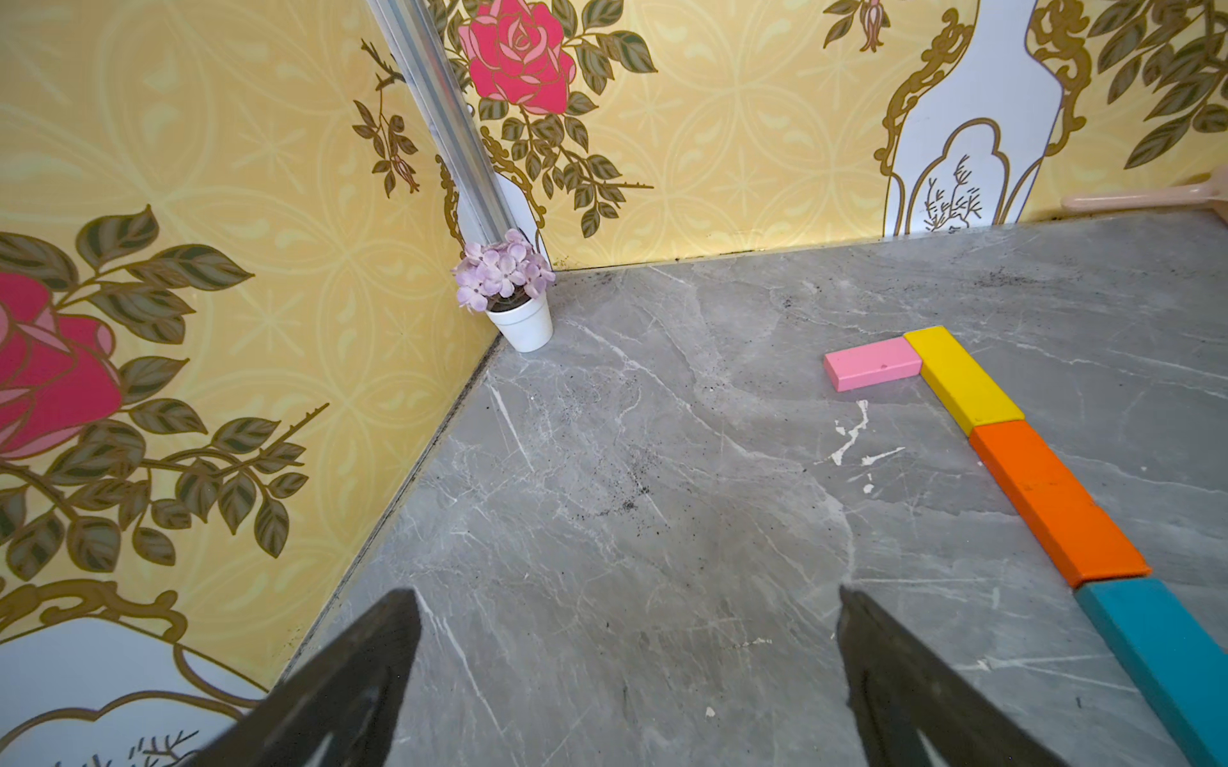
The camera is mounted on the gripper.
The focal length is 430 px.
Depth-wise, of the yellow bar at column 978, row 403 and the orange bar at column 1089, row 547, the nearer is the orange bar.
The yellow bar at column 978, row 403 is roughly 36mm across.
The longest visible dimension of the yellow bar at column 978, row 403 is 86mm.
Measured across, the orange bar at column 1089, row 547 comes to 36mm.
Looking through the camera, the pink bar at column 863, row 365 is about 329mm away.
